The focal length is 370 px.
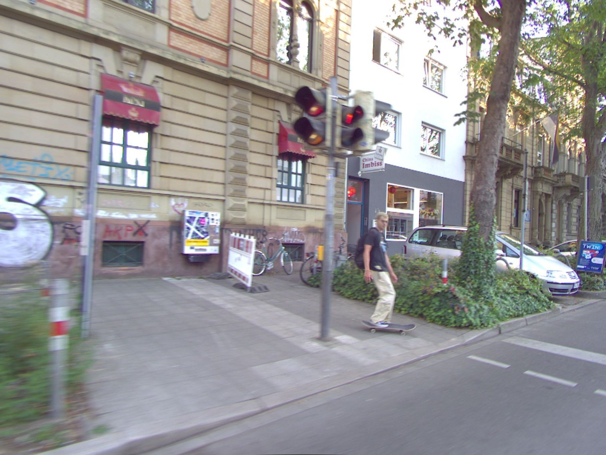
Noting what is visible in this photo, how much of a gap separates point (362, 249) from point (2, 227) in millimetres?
6749

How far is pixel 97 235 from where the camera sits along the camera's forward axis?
806 cm

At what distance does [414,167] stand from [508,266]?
8.17m

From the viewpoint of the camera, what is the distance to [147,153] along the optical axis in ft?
29.1

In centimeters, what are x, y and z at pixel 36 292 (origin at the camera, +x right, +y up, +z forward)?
(-298, -70, 418)

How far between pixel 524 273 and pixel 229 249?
686cm

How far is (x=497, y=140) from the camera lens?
23.2 feet

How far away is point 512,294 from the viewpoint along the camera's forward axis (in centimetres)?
717

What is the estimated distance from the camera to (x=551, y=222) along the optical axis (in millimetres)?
25720

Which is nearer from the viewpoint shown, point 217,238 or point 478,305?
point 478,305

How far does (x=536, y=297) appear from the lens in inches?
302

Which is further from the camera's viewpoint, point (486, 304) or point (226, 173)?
point (226, 173)

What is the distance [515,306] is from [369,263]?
335cm

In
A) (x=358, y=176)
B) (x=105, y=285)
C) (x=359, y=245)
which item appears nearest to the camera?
(x=359, y=245)

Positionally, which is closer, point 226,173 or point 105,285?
point 105,285

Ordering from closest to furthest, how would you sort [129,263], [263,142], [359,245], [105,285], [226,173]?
[359,245], [105,285], [129,263], [226,173], [263,142]

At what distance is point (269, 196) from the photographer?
11.0 meters

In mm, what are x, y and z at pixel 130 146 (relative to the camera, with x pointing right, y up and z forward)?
(-3983, 1805, 8628)

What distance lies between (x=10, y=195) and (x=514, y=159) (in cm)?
2061

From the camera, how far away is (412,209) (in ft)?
51.8

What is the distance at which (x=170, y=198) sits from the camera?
918cm

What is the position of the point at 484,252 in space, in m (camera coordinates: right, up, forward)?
(3.41, -0.45, 6.99)

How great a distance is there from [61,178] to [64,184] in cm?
16
